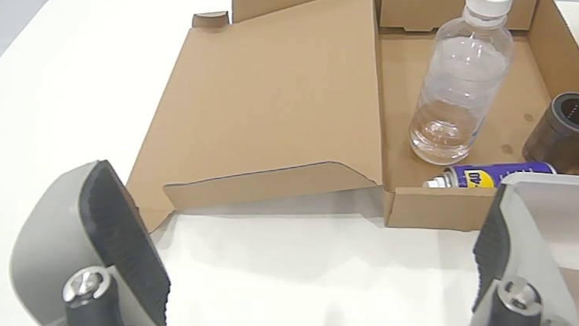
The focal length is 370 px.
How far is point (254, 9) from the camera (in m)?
0.522
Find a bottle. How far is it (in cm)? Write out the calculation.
Location: (472, 57)
Edges: (430, 61), (501, 81)
Span in pixels = √((501 - 430)² + (81 - 61)²) = 74 px
True span ≈ 5.8 cm
Distance = focal length · true span / span in pixels = 370 · 5.8 / 74 = 29.0 cm
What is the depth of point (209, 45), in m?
0.515
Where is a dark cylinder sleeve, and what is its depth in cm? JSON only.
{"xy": [575, 120], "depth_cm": 34.8}
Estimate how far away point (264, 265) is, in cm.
34.4
